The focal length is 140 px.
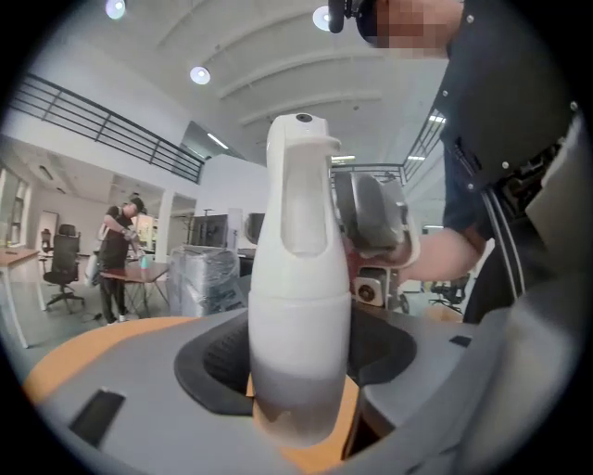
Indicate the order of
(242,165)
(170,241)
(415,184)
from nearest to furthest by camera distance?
1. (415,184)
2. (242,165)
3. (170,241)

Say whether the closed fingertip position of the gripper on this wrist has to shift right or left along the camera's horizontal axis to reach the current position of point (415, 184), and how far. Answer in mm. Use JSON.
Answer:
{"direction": "right", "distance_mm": 2949}

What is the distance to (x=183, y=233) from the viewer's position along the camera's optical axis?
6489 mm

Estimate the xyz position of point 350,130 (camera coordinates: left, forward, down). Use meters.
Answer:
(-2.395, 5.147, -4.667)

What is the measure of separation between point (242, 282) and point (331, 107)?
6.468m

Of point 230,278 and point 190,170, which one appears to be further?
point 190,170

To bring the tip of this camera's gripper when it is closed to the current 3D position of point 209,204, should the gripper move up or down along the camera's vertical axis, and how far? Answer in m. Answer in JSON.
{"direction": "up", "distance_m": 0.963}

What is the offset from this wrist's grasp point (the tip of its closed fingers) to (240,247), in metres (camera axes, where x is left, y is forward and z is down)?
(1.331, 3.018, 0.235)

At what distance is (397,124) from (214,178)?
7.333 m

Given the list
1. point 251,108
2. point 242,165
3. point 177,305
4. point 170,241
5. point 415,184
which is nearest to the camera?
point 177,305

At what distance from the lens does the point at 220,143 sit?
528.2cm

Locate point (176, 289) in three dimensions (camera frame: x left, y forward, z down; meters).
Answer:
(1.251, 1.130, 0.572)

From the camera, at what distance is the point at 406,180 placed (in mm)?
3784

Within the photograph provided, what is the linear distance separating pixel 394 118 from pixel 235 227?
695.1cm

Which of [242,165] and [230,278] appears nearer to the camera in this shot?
[230,278]

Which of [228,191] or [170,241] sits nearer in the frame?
[228,191]

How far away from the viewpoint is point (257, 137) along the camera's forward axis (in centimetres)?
620.4

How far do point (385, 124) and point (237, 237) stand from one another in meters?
7.002

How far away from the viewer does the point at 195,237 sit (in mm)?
3055

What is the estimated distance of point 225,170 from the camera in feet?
12.151

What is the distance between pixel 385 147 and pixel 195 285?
840.4 cm

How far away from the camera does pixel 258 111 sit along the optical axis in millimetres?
4685

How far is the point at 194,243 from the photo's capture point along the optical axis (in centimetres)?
305.9

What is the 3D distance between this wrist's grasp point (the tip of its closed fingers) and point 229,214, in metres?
3.065

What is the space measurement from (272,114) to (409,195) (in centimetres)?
594.6

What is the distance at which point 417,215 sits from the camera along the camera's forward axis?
12.918 ft

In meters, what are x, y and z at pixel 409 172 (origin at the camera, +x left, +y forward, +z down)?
(-3.681, 3.633, -2.066)
